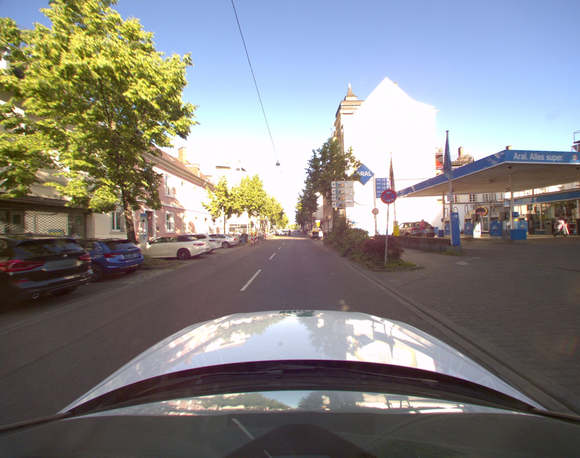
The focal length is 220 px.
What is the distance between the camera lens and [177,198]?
23.2 metres

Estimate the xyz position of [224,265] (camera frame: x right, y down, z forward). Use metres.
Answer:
(-3.26, 1.74, 10.21)

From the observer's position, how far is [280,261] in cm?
1077

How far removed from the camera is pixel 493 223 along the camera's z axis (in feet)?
45.7

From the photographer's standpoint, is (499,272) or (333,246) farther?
(333,246)

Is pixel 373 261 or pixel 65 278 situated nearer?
pixel 65 278

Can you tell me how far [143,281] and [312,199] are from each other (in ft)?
130

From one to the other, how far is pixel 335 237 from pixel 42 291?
15176mm

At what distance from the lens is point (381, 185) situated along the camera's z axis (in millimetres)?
20007

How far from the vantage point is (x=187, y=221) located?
25.1 meters

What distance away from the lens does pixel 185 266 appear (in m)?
10.4

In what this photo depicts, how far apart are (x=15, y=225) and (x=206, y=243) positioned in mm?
8426

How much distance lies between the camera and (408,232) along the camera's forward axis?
1615cm

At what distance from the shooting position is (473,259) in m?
8.45

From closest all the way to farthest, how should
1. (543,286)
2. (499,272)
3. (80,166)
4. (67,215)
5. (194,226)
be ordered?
(543,286)
(499,272)
(80,166)
(67,215)
(194,226)

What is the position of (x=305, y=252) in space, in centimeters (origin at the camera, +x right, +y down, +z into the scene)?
(80, 167, 1479)

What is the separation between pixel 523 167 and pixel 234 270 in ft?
50.3

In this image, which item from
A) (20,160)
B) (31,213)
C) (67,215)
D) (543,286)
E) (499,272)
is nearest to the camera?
(543,286)

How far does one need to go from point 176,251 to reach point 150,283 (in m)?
5.71

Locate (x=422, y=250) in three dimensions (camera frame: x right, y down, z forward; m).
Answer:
(7.15, 1.27, 12.10)

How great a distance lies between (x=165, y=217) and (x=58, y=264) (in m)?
17.6

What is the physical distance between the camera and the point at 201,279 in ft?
23.5

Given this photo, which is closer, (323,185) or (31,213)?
(31,213)
